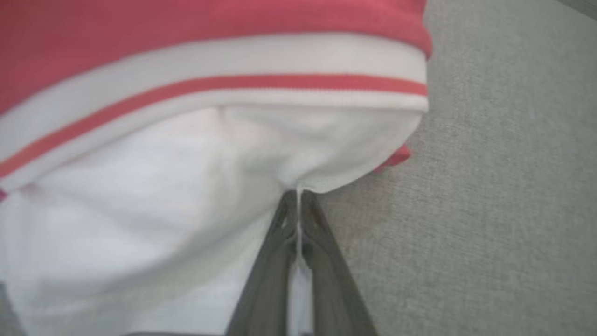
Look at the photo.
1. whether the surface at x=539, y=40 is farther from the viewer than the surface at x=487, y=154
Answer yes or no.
yes
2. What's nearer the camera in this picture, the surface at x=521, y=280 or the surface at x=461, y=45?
the surface at x=521, y=280
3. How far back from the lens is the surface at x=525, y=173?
around 11.1 centimeters
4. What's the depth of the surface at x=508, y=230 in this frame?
around 10.1 centimeters
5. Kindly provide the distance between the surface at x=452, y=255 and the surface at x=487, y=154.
around 5.6 centimeters
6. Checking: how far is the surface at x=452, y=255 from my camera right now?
around 9.5 centimeters
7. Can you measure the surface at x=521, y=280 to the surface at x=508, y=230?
around 2.2 centimeters
